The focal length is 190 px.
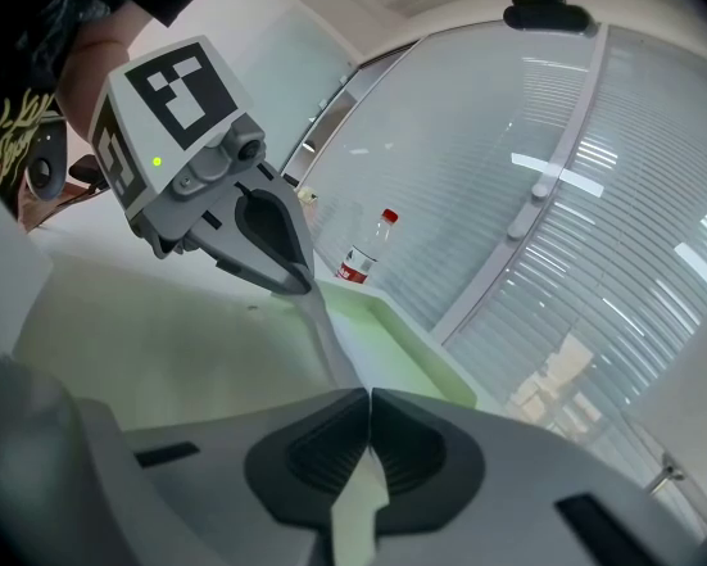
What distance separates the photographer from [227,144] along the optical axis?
94 mm

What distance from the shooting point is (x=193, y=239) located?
0.097 m

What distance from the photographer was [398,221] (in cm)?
50.4

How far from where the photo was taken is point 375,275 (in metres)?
0.513

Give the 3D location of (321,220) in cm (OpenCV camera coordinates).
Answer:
(-13.2, -25.7, 77.6)

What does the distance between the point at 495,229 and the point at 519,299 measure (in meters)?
0.146

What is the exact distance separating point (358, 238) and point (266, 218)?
17.74 inches

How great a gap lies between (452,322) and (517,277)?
14.5 cm

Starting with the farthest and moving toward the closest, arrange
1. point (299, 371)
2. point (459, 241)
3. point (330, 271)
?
1. point (330, 271)
2. point (459, 241)
3. point (299, 371)

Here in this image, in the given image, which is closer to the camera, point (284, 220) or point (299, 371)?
point (284, 220)

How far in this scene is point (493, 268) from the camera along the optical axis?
11.39 inches

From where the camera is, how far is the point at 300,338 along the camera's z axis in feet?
0.766

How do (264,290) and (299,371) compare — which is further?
(264,290)

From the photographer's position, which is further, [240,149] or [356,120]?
[356,120]

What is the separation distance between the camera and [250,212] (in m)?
0.157

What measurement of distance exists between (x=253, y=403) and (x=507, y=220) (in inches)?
18.80

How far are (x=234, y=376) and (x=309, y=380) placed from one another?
75mm

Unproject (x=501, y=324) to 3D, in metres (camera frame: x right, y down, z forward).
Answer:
(0.257, 0.069, 0.279)

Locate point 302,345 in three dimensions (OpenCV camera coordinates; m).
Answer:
(-0.063, 0.075, 0.224)

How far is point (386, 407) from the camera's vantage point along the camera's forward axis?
3.39 inches

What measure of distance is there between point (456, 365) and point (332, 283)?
0.772 feet

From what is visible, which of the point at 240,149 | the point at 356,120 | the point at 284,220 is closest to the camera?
the point at 240,149

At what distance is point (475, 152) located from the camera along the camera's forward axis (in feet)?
1.245
